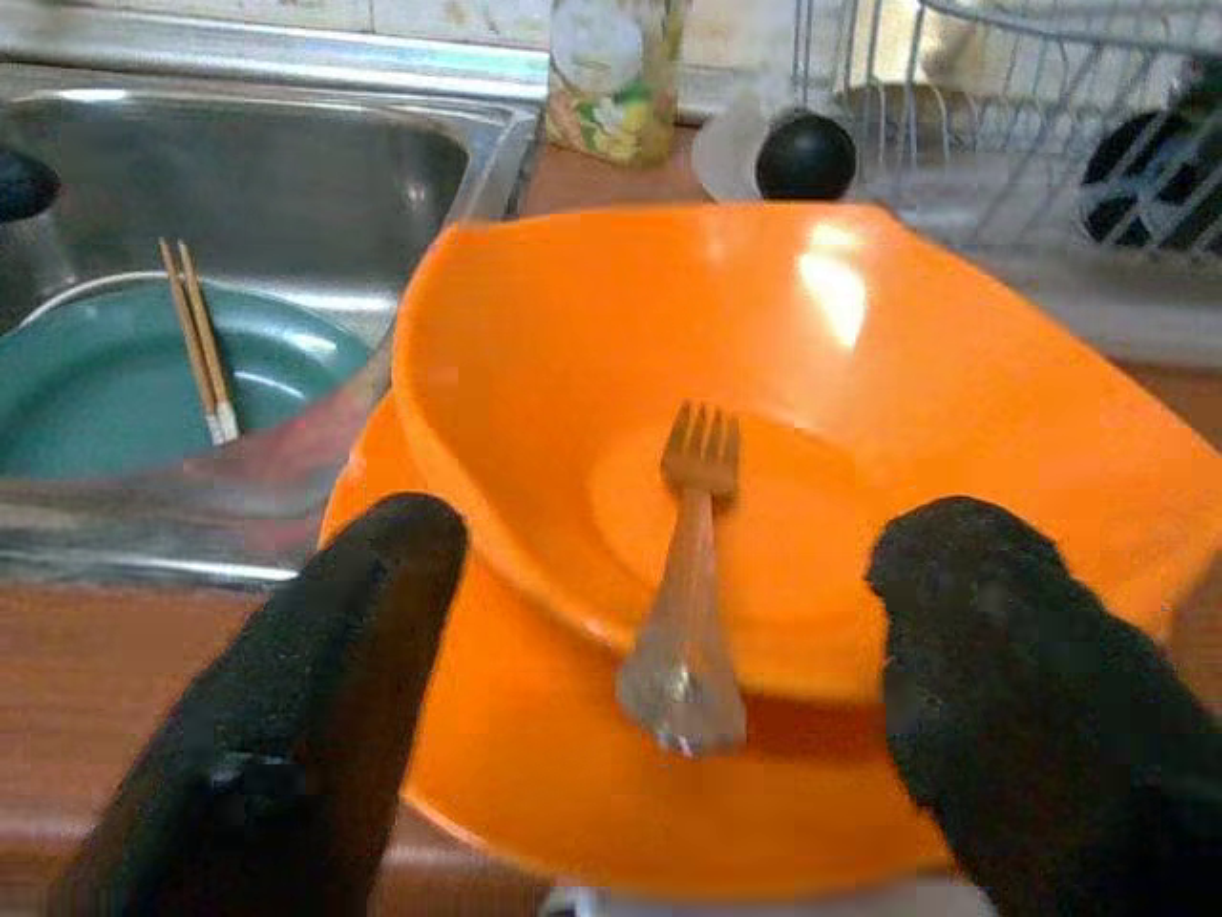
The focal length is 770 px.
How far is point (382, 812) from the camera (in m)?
0.073
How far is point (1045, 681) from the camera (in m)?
0.068
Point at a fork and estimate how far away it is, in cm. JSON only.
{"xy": [676, 686], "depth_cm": 11.2}
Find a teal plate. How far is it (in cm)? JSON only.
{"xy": [100, 400], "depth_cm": 42.2}
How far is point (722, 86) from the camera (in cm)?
54.1
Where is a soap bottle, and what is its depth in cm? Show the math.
Location: (613, 65)
Edge pixels: (548, 76), (674, 84)
Apparent span = sqrt((674 - 548)^2 + (84 - 76)^2) = 126 px
Actual span ≈ 7.8 cm
Distance from the camera = focal length * actual span / apparent span = 770 * 7.8 / 126 = 47.7 cm
